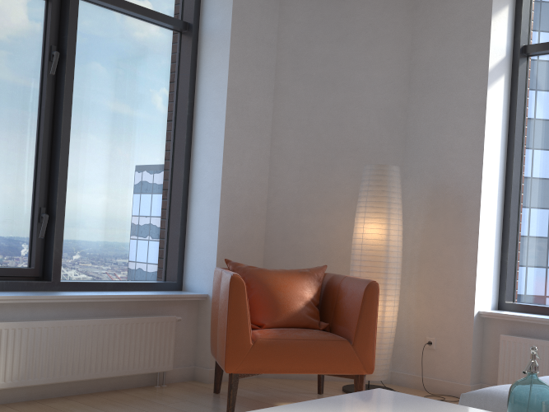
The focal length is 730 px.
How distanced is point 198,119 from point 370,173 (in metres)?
1.29

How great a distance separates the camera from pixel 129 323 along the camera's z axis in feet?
14.9

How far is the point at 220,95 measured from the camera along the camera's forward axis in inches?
201

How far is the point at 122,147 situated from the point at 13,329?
150 cm

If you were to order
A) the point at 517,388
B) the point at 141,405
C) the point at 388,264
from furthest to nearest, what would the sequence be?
1. the point at 388,264
2. the point at 141,405
3. the point at 517,388

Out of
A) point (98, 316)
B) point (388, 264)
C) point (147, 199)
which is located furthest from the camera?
point (147, 199)

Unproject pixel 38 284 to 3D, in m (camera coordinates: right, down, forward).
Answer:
(-1.41, 0.47, 4.44)

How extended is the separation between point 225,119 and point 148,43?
757 mm

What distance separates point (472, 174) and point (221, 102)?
1794mm

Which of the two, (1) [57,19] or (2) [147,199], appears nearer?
(1) [57,19]

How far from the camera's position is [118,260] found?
4987 millimetres

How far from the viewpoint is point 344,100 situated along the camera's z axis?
5.39 meters

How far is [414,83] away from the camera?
5367mm

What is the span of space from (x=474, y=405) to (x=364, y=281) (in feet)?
4.74

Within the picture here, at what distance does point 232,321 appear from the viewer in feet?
12.9

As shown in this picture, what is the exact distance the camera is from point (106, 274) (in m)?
4.92

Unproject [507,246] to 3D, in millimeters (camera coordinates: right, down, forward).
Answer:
(1656, 288, 5093)

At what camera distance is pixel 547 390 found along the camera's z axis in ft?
6.60

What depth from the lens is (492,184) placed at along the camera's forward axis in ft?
16.5

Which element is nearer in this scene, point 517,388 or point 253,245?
point 517,388

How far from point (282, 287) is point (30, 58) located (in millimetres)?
2050

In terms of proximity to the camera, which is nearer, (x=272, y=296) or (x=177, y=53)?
(x=272, y=296)

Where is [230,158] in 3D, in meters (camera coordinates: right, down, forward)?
(-0.30, -0.32, 5.08)
